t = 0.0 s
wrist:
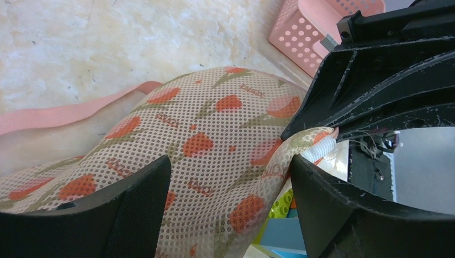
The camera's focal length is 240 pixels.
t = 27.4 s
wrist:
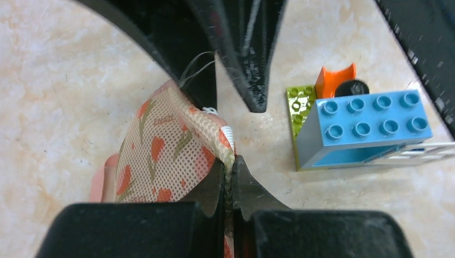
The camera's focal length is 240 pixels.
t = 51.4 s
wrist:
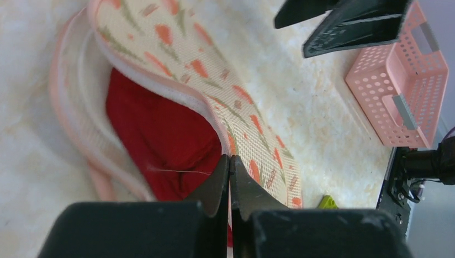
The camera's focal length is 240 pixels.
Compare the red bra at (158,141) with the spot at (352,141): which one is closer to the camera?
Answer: The red bra at (158,141)
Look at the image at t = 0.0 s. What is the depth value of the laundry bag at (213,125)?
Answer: About 18.4 cm
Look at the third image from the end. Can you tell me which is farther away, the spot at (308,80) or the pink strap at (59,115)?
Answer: The spot at (308,80)
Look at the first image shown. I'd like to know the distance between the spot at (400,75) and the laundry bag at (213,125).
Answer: About 12.3 cm
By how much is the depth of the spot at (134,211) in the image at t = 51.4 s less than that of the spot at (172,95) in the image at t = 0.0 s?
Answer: 17.2 cm
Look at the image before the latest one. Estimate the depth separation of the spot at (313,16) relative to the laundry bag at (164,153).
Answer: About 13.0 cm
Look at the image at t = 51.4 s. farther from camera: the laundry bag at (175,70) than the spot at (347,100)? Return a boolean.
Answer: False
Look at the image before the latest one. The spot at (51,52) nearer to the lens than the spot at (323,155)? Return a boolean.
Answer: False
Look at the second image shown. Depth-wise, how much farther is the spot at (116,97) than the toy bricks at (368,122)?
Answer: About 16.9 cm
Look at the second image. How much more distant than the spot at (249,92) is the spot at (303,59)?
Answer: About 16.5 cm
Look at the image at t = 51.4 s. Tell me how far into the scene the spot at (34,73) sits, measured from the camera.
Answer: About 20.7 cm
